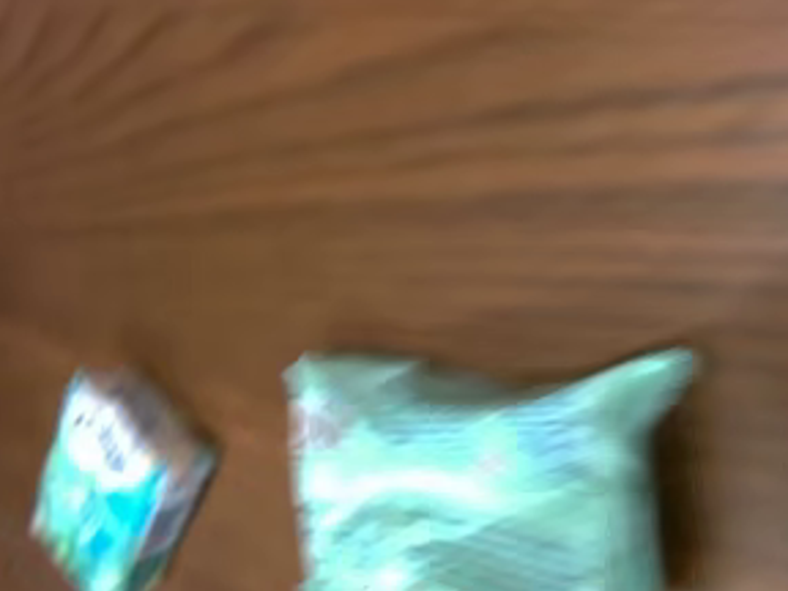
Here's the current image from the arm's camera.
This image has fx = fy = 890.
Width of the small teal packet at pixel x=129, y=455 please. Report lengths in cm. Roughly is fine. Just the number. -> 5
